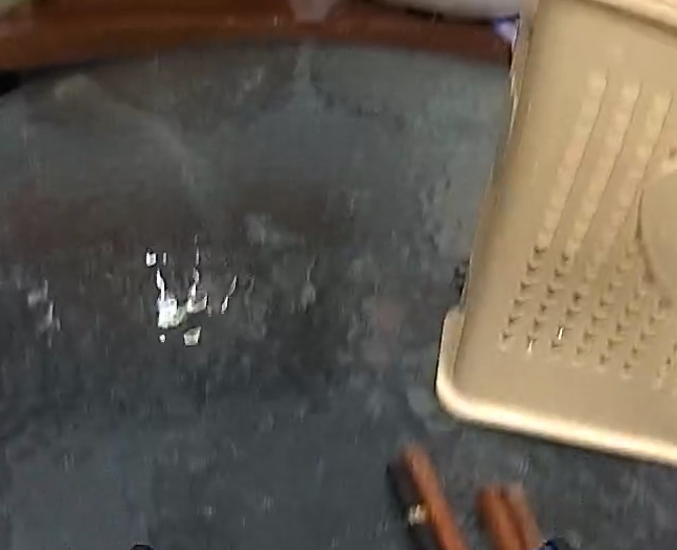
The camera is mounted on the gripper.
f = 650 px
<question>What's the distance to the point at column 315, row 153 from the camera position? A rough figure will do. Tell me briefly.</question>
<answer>The z-distance from the camera to the point at column 315, row 153 is 16in.</answer>
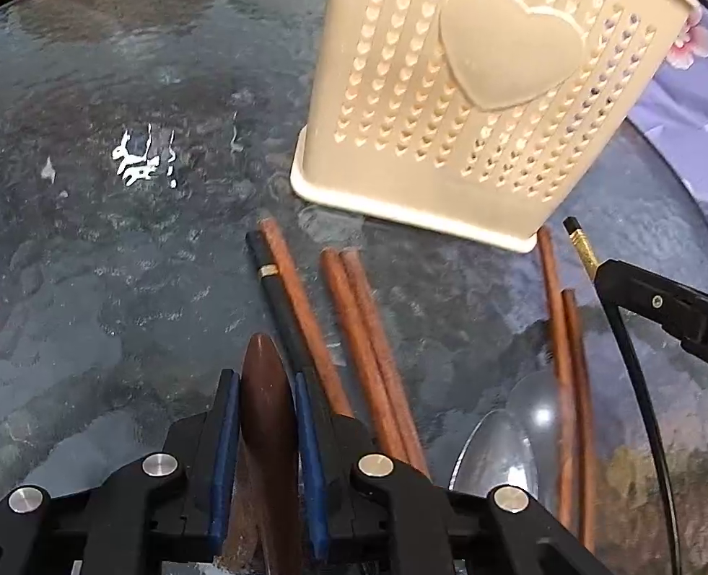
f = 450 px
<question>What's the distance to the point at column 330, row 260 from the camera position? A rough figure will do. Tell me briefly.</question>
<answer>The z-distance from the camera to the point at column 330, row 260 is 7in.</answer>
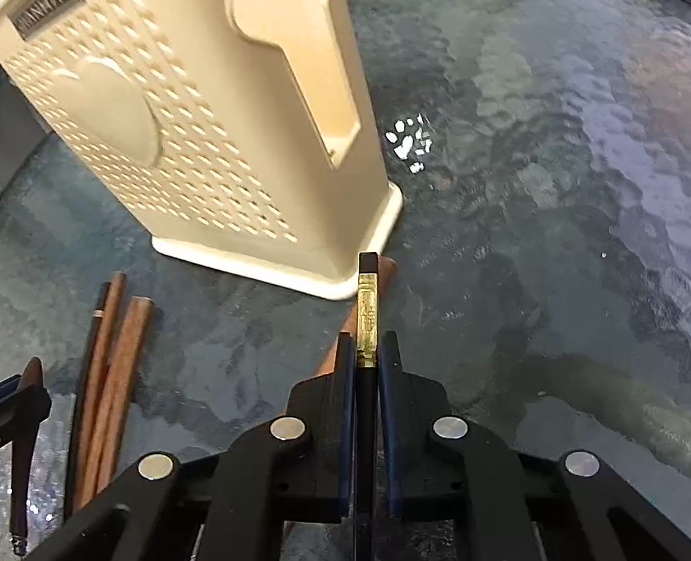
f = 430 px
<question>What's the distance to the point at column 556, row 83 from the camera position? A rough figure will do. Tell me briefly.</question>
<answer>The z-distance from the camera to the point at column 556, row 83 is 8in.</answer>
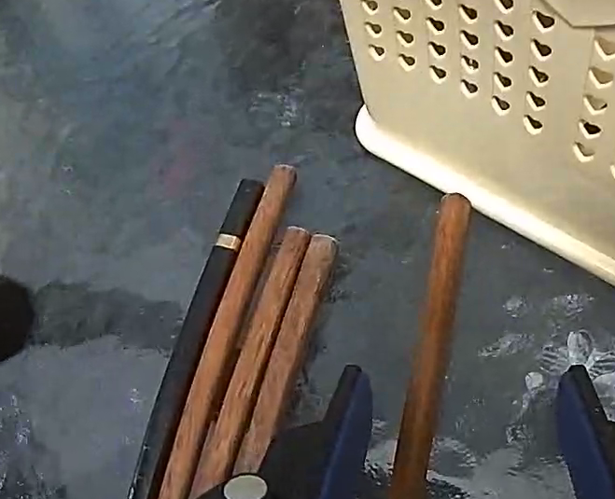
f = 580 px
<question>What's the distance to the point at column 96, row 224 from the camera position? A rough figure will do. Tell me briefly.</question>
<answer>The z-distance from the camera to the point at column 96, row 224 is 7in.</answer>
